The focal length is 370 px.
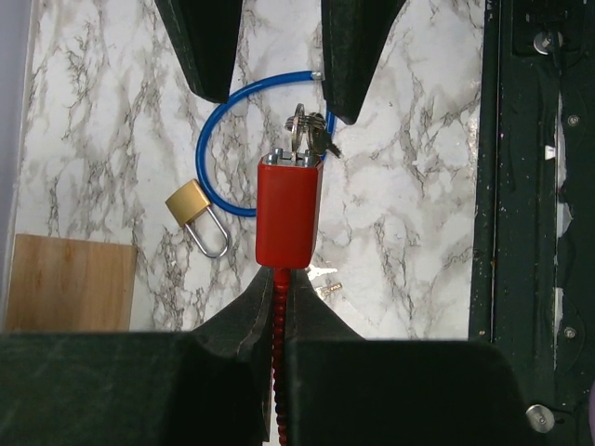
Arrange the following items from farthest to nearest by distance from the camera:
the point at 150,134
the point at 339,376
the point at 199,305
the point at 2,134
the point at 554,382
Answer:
the point at 2,134 > the point at 150,134 > the point at 199,305 > the point at 554,382 > the point at 339,376

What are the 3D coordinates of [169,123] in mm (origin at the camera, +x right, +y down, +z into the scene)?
(-195, -156, 543)

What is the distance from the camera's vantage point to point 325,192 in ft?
1.576

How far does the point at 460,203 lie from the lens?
0.441 m

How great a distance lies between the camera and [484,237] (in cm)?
43.4

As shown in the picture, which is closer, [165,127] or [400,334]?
[400,334]

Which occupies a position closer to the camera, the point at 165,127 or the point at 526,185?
the point at 526,185

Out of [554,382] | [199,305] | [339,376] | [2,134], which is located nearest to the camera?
[339,376]

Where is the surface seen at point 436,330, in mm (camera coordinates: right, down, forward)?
(165, 124, 438)

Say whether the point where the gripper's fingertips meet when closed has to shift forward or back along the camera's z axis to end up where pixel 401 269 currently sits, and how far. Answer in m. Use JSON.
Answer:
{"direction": "forward", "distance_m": 0.303}

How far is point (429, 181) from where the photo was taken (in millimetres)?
450

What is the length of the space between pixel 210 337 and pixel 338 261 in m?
0.402

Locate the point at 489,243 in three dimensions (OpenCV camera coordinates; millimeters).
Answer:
(226, 20, 433)

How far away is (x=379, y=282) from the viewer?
457 millimetres

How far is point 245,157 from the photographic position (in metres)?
0.510

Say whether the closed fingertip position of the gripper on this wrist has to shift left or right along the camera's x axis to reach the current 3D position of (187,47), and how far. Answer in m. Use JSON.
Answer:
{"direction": "left", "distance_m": 0.024}

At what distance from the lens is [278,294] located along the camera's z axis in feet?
0.362

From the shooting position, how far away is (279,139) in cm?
50.0

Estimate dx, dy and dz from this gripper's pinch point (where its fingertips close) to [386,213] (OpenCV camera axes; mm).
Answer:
(115, -37, 311)

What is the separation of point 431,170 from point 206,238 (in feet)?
1.034

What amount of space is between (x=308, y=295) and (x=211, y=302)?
0.431 m

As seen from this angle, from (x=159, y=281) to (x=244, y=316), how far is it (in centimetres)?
48.5

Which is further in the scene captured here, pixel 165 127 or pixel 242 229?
pixel 165 127

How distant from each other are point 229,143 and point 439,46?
0.304 metres

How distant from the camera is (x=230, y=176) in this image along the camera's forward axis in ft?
1.687

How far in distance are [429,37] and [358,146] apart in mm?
164

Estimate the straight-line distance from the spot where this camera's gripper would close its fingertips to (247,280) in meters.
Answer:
0.360
